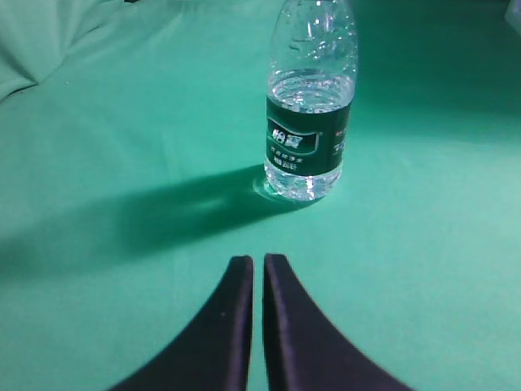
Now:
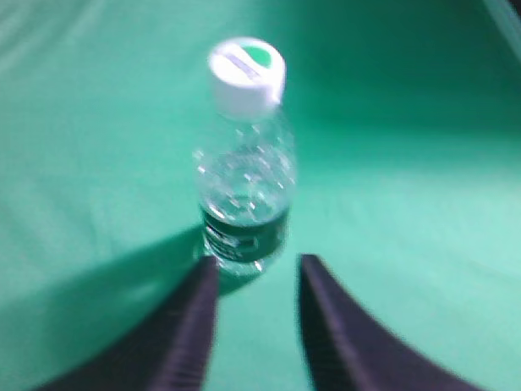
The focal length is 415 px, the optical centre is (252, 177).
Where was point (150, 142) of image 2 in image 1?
[217, 109]
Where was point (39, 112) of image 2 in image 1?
[124, 85]
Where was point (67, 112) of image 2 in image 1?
[147, 86]
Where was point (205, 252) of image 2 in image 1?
[263, 183]
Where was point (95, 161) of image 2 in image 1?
[169, 118]
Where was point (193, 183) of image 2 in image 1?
[253, 137]
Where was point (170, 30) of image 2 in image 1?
[237, 42]
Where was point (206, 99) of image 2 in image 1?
[267, 86]
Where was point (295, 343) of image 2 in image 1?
[346, 251]
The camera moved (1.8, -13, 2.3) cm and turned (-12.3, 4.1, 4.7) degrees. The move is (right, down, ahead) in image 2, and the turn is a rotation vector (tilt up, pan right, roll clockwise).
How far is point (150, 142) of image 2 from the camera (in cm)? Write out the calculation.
Same point in image 1: (217, 109)
Lens distortion: small
With the camera's turn undone = (217, 109) rotated by (12.3, -4.1, -4.7) degrees = (174, 16)
Disparity in y = 16 - 142 = -126 px
Pixels from centre = 16 - 177 = -161 px
Depth = (focal length · move down - pixels from centre · move ahead) / disparity = (415 · (-13) - (-161) · 2.3) / (-126) = (-5395 - (-370.3)) / (-126) = -5024.7 / (-126) = 39.9 cm
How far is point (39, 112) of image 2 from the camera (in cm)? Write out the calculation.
Same point in image 1: (124, 85)
Lens distortion: small
With the camera's turn undone = (124, 85) rotated by (12.3, -4.1, -4.7) degrees = (68, -5)
Disparity in y = -5 - 112 = -117 px
Pixels from centre = -5 - 177 = -182 px
Depth = (focal length · move down - pixels from centre · move ahead) / disparity = (415 · (-13) - (-182) · 2.3) / (-117) = (-5395 - (-418.6)) / (-117) = -4976.4 / (-117) = 42.5 cm
